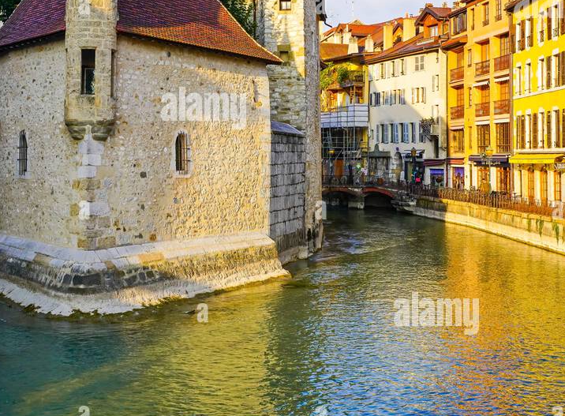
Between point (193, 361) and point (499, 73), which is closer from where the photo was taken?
point (193, 361)

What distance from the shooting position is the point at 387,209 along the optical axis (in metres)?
55.5

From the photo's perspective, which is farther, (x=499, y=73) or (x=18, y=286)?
(x=499, y=73)

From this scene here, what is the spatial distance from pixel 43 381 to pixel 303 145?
17855 millimetres

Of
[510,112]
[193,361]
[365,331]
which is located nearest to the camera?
[193,361]

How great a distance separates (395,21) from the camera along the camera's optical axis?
7049 cm

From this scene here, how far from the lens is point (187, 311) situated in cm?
1997

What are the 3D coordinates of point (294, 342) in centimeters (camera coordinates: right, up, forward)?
(26, -312, 1776)

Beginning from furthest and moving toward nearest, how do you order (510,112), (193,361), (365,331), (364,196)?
(364,196), (510,112), (365,331), (193,361)

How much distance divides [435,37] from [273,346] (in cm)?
4534

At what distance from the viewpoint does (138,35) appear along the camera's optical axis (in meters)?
20.4

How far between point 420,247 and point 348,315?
591 inches

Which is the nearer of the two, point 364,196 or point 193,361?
point 193,361

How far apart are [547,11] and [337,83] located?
29.5m

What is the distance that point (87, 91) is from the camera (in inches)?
797

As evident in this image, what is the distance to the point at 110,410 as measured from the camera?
1292 centimetres

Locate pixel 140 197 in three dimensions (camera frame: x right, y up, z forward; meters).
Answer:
(-4.05, 0.28, 20.90)

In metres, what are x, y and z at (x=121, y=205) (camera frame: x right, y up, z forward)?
(-4.46, 0.05, 20.32)

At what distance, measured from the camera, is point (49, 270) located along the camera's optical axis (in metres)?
19.7

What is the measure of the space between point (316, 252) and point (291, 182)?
186 inches

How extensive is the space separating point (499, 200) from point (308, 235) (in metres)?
13.3

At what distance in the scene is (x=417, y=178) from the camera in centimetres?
5896

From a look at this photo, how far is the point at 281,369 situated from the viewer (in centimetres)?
1573
